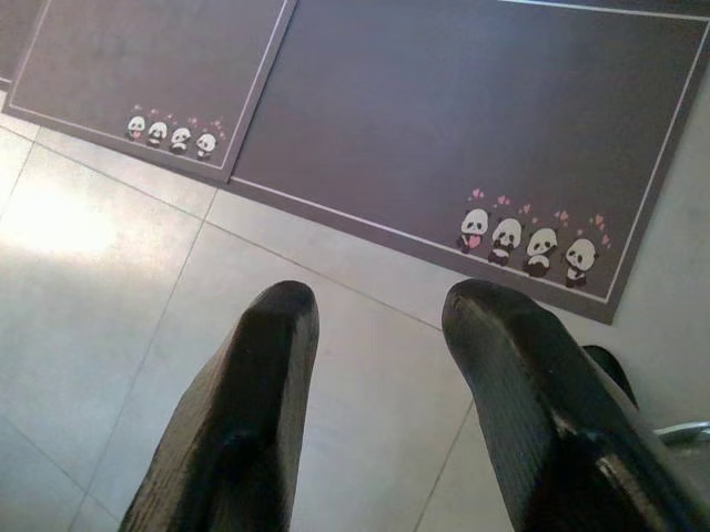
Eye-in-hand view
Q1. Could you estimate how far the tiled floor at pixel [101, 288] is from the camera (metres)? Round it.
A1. 0.89

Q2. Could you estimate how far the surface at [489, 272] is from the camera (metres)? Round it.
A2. 0.63

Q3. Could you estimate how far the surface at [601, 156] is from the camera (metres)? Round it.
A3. 0.61

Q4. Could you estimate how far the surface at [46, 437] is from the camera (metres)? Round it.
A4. 0.89

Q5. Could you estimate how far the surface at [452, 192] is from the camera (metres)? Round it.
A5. 0.67

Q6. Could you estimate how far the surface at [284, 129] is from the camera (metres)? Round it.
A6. 0.79

